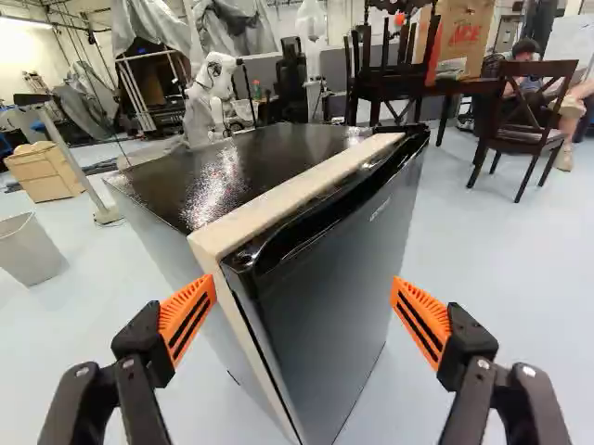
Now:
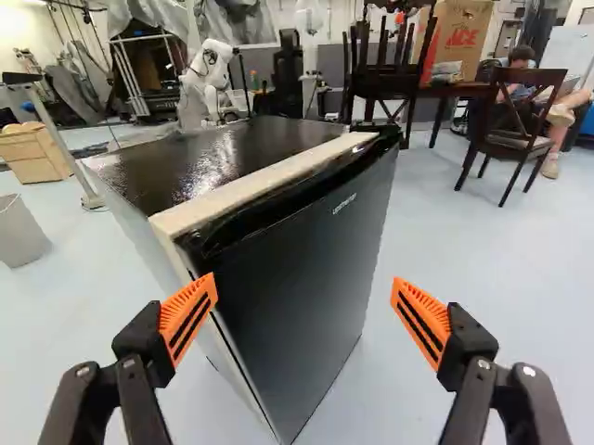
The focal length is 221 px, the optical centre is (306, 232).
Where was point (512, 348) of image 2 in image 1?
[545, 350]
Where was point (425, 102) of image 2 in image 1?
[431, 100]
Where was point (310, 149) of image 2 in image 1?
[340, 153]
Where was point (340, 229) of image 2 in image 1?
[374, 236]
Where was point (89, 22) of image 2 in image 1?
[94, 43]
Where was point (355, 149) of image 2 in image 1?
[384, 151]
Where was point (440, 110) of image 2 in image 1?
[445, 108]
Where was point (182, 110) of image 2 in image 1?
[188, 123]
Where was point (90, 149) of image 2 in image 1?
[100, 165]
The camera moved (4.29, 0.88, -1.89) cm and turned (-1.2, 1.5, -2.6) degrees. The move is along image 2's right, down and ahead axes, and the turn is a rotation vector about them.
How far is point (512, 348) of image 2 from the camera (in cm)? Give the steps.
In image 1: (545, 350)
Lens distortion: too large to triangulate
Depth by eye ≈ 86.4 cm
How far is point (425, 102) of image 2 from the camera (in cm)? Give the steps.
In image 1: (431, 100)
Lens distortion: small
With the camera's turn undone = (431, 100) rotated by (1.2, -1.5, 2.6) degrees = (431, 101)
Shift in x = 431 − 425 = 6 px, too small to triangulate
Depth by eye ≈ 340.6 cm
